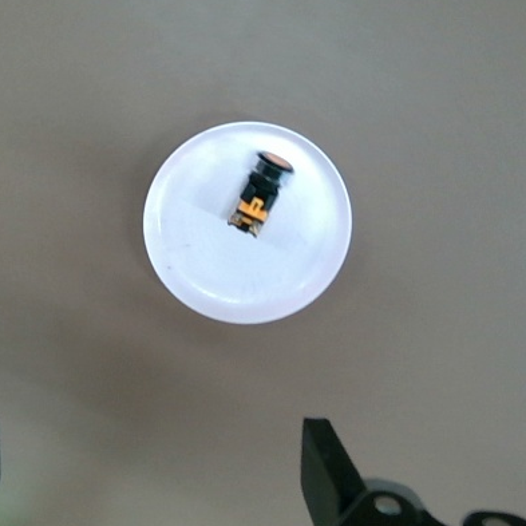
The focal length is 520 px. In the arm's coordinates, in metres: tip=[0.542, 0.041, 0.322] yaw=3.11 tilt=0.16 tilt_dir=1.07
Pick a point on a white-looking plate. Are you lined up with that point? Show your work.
White-looking plate: at (232, 276)
Spot straight below the gripper: (198, 216)
Offset right in the image ≈ 0.032 m
Offset up in the image ≈ -0.057 m
Image right, in the arm's axes = (cos(yaw), sin(yaw)) = (cos(3.11), sin(3.11)) = (-1.000, 0.032)
Image up, in the arm's axes = (-sin(yaw), cos(yaw)) = (-0.032, -1.000)
Move = offset right × image right + offset up × image up = 0.032 × (-1.000, 0.032) + (-0.057) × (-0.032, -1.000) = (-0.030, 0.058) m
New position = tip + move = (0.542, 0.041) + (-0.030, 0.058) = (0.512, 0.099) m
Distance to move = √((-0.030)² + 0.058²) = 0.065 m
Lined up (within 0.02 m)? 0.065 ≥ 0.02, so no
